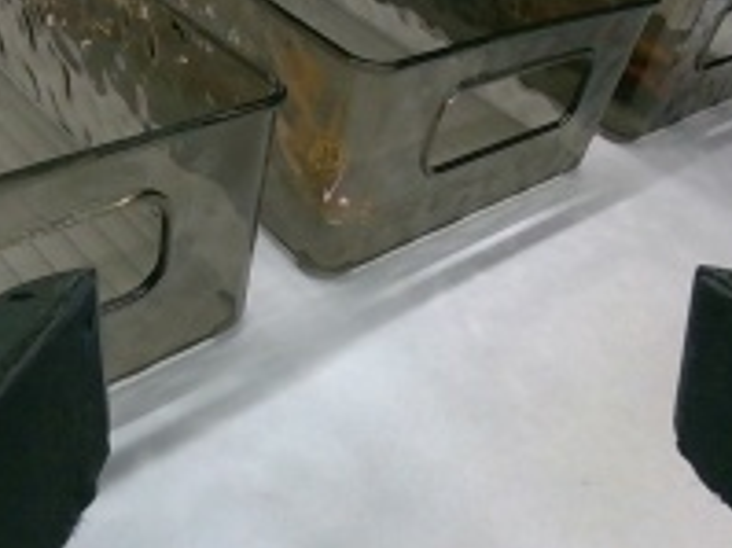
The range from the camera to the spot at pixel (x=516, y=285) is eleven inches.
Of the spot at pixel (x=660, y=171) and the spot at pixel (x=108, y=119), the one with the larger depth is the spot at pixel (x=660, y=171).
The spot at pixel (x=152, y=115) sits nine inches from the camera.
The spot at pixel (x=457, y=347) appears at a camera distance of ten inches.
